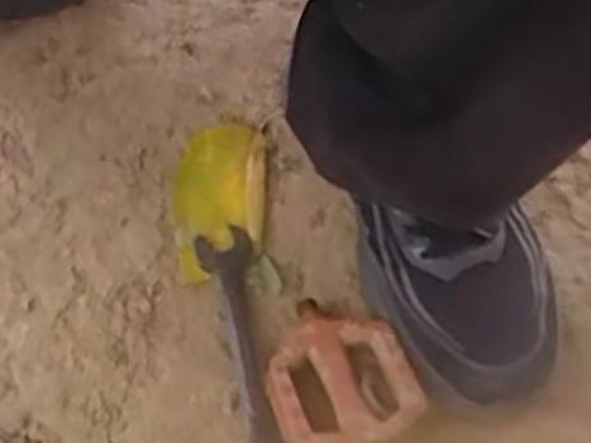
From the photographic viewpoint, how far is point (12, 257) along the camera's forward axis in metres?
0.569

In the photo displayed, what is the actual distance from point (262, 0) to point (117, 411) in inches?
12.43

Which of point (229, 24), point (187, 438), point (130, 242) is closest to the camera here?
point (187, 438)

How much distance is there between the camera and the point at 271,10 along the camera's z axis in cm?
68.4

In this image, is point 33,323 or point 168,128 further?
point 168,128

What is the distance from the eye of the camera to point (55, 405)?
53.2 cm

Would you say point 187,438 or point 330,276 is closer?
point 187,438

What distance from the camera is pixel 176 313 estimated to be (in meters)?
0.571

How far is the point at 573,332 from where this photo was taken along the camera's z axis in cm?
58.0

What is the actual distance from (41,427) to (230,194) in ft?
0.601

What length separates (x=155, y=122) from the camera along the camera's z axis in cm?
62.7

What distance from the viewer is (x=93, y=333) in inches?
21.86

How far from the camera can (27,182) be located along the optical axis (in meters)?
0.594

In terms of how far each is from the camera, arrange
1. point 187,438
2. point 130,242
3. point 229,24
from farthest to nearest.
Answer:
point 229,24, point 130,242, point 187,438

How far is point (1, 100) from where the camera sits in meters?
0.619

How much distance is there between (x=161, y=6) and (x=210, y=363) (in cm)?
26.4

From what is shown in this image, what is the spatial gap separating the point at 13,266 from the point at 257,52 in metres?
0.228

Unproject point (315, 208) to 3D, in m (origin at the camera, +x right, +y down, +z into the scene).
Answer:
(0.013, -0.009, 0.612)

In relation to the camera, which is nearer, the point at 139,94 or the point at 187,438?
the point at 187,438

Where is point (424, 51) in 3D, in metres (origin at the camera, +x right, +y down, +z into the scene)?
(0.036, -0.048, 0.267)

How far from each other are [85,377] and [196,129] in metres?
0.183

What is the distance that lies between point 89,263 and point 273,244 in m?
0.114

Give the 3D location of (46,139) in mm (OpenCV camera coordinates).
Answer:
(-162, -53, 608)
